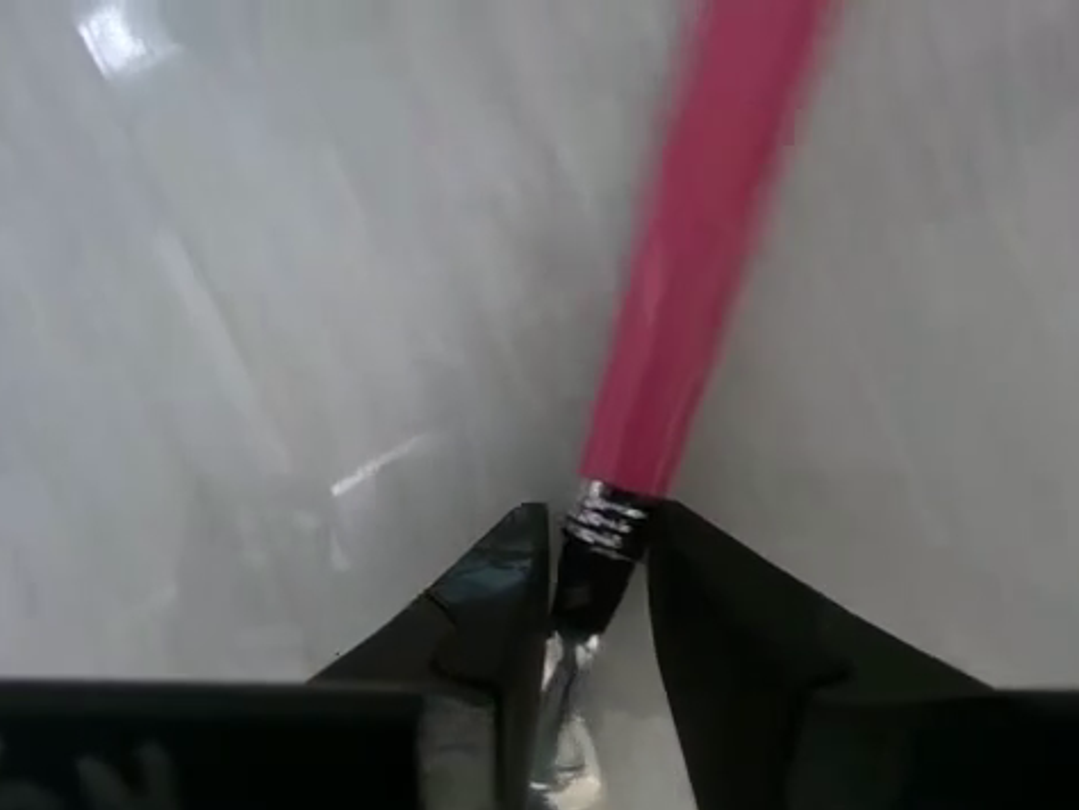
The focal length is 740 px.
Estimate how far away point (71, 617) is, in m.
0.092
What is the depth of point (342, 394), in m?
0.092
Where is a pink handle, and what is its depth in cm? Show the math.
Location: (745, 37)
Opposite edges: (648, 223), (747, 251)
Size in pixels = √((747 - 648)² + (251 - 223)²) = 103 px
True size ≈ 1.2 cm
Distance from the camera = focal length × true size / size in pixels = 740 × 1.2 / 103 = 8.6 cm
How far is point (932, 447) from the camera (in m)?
0.094
